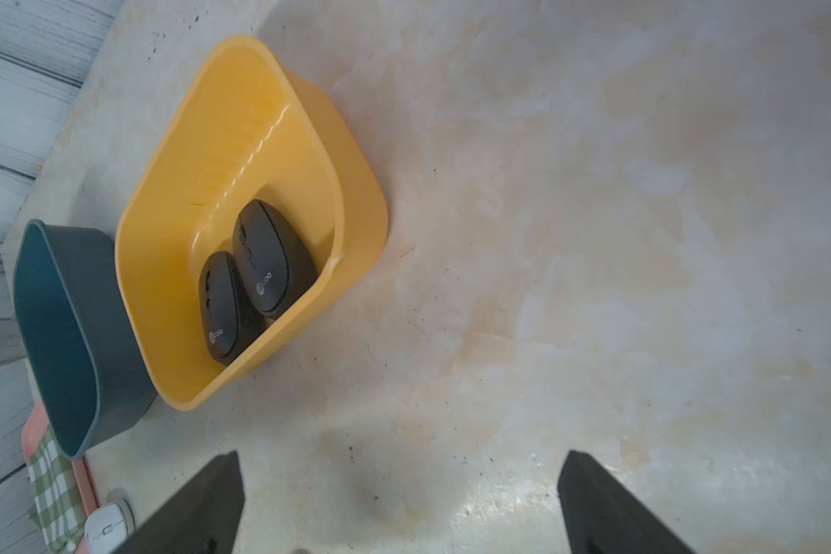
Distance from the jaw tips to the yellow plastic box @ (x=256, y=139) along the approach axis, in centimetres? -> 23.8 centimetres
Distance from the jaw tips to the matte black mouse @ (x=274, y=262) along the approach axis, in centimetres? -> 16.5 centimetres
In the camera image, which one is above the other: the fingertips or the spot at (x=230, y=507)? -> the fingertips
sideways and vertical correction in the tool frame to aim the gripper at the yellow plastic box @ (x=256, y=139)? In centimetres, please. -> left: 12.2 centimetres and up: 2.8 centimetres
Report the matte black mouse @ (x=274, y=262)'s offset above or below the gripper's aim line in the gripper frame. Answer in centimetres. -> down: 3.7 centimetres
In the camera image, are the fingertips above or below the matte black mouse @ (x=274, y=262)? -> below
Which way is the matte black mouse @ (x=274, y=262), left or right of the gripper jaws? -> left
